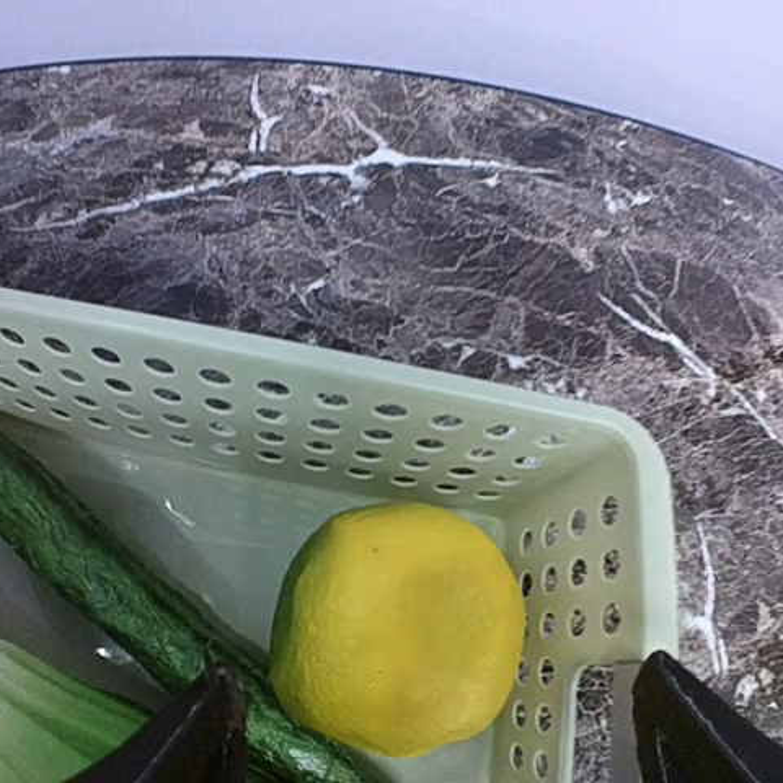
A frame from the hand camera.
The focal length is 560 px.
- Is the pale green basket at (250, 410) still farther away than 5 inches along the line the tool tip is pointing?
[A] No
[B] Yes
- [A] No
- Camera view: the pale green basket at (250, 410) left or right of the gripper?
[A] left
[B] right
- [A] left
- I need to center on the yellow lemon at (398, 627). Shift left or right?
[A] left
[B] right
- [A] left
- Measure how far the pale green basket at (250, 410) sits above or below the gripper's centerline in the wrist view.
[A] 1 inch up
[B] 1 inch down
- [A] 1 inch up
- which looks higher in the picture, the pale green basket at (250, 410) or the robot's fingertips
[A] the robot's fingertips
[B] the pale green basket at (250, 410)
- [B] the pale green basket at (250, 410)
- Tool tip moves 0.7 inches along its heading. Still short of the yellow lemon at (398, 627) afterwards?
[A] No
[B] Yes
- [B] Yes
